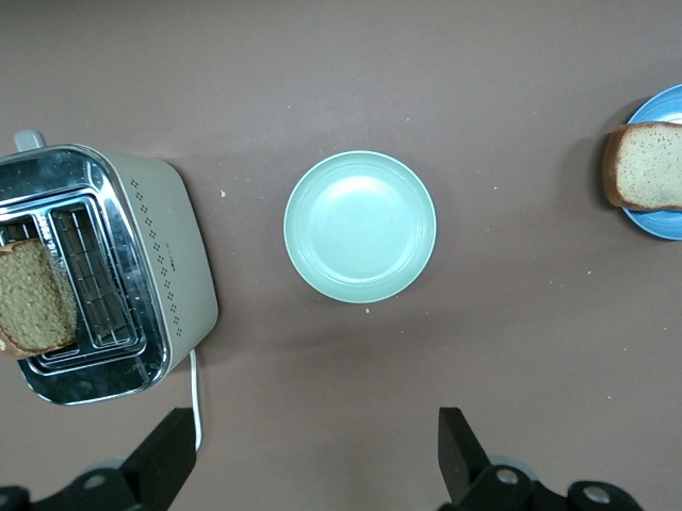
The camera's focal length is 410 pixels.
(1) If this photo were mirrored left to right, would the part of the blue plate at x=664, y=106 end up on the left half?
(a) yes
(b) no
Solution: (a)
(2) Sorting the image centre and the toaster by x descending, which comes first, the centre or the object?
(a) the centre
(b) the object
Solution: (a)
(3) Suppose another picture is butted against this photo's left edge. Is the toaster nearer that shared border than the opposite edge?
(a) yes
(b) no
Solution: (a)
